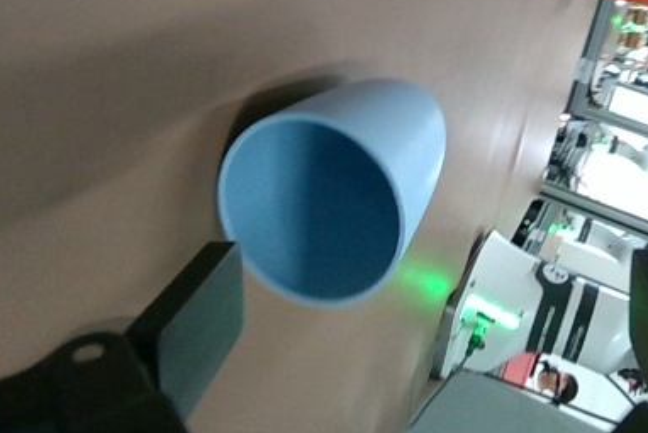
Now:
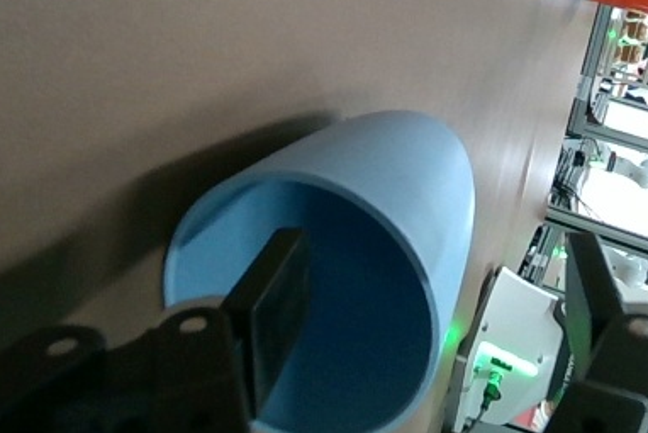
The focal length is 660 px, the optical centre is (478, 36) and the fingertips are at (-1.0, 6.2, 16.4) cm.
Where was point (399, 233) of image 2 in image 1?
[387, 169]
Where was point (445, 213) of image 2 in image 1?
[420, 158]
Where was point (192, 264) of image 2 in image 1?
[238, 182]
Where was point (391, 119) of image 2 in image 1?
[386, 85]
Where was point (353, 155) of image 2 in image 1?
[352, 108]
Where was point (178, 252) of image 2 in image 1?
[227, 172]
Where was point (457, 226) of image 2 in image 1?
[428, 169]
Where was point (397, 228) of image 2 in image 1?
[386, 166]
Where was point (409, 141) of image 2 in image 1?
[399, 104]
